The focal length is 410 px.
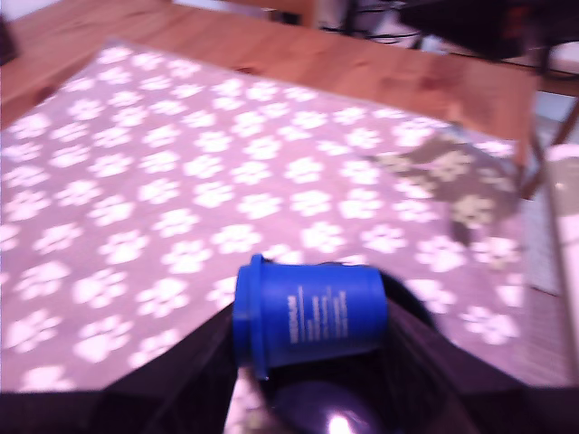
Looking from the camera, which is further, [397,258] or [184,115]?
[184,115]

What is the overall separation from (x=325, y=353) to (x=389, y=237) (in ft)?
0.737

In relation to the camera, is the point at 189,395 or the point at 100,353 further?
the point at 100,353

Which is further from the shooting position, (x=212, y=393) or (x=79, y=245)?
(x=79, y=245)

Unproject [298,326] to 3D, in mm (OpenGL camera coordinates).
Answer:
(3, -29, -109)

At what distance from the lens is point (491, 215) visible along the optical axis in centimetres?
34.4

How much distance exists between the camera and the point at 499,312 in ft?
0.921

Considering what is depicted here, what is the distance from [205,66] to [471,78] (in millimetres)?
325

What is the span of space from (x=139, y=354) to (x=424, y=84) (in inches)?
16.73

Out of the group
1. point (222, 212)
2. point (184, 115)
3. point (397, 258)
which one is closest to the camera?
point (397, 258)

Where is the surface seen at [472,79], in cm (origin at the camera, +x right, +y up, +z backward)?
(22.4, 16.8, -50.3)

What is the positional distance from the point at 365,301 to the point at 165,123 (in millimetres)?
369

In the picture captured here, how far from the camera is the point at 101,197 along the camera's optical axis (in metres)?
0.354

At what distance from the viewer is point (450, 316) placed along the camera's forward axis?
0.915 ft

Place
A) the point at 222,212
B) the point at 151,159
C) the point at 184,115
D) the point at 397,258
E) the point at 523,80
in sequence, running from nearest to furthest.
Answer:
the point at 397,258
the point at 222,212
the point at 151,159
the point at 184,115
the point at 523,80

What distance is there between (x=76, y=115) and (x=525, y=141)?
1.518 feet

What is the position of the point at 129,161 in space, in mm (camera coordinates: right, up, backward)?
(-149, 52, -387)

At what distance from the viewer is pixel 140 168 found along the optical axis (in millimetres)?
380

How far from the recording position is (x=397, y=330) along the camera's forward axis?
106 millimetres

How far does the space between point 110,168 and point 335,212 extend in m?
0.209

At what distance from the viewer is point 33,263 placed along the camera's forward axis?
12.02 inches

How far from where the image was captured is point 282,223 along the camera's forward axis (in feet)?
1.103

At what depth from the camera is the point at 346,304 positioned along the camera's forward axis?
113mm
